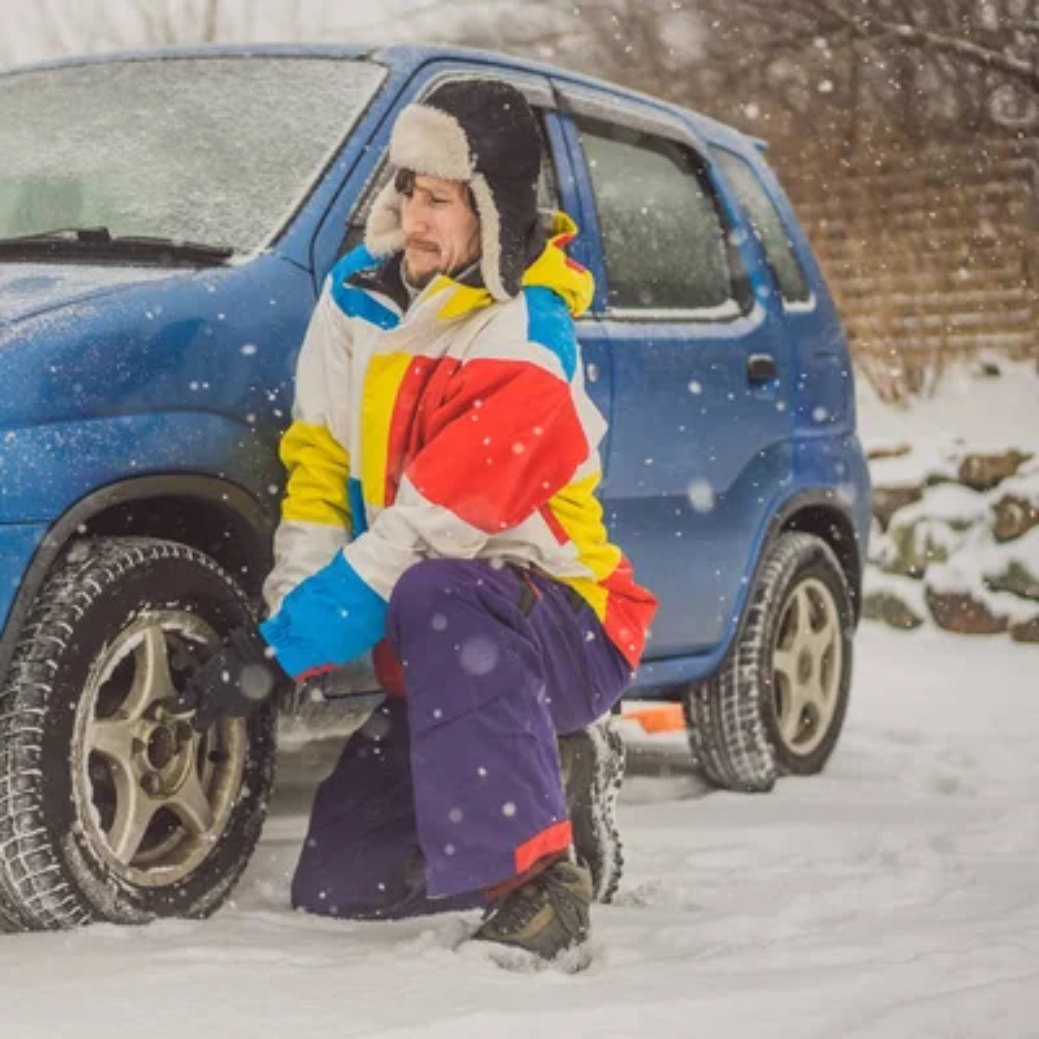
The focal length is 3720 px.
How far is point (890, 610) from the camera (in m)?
17.546
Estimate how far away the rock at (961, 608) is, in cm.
1700.6
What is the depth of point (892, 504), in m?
18.043
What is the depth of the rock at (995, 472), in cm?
1743.8
